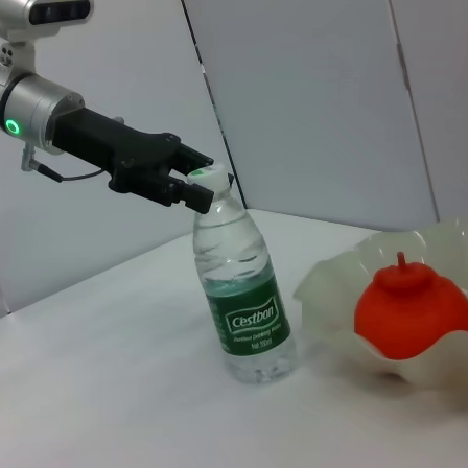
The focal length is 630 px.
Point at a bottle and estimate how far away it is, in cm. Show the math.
Location: (247, 291)
Edge pixels: (204, 167), (268, 380)
Span in the image = √((268 - 204)² + (380 - 167)²) = 222 px
Actual span ≈ 18.2 cm
Distance from the camera = focal length × actual span / span in the image = 630 × 18.2 / 222 = 51.6 cm
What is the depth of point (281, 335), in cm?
50.9
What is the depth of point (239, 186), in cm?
101.6
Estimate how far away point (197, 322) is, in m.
0.675
